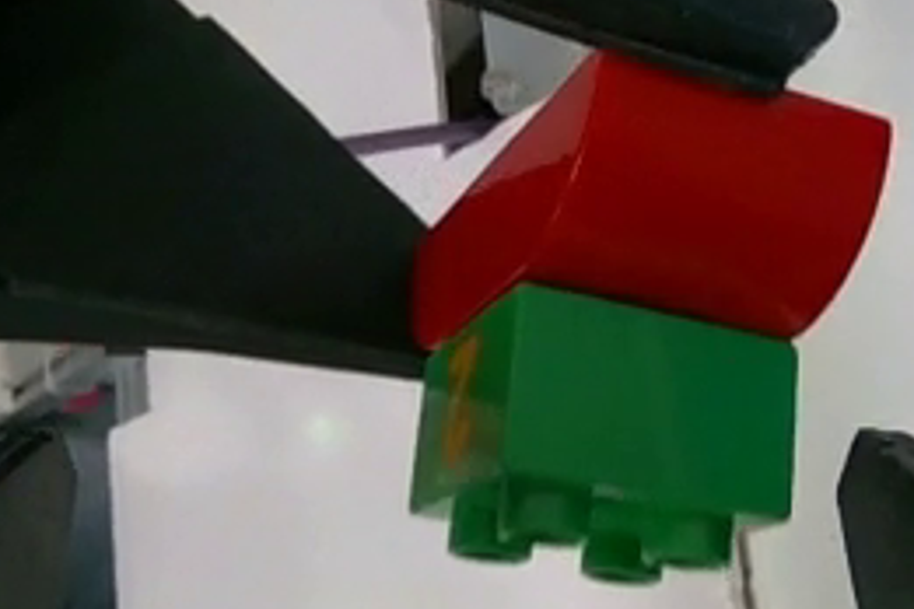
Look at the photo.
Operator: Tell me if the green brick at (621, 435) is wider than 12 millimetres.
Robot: yes
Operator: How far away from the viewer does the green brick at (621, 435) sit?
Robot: It's about 13.4 centimetres away.
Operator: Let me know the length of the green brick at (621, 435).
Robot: 4.0 centimetres end to end.
